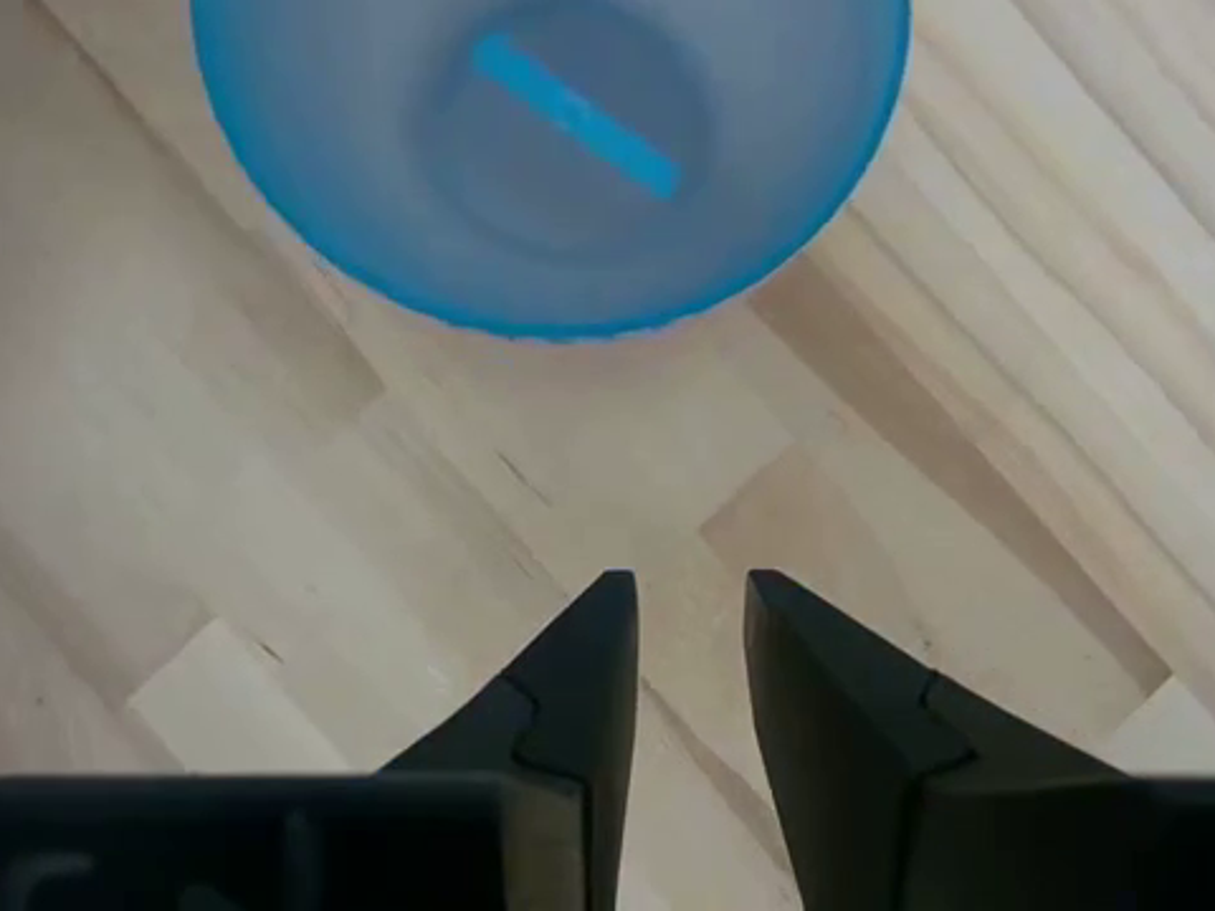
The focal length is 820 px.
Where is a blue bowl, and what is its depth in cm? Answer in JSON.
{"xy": [558, 153], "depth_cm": 26.1}
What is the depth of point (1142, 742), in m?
0.282
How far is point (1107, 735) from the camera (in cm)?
28.1
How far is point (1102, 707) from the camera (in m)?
0.281
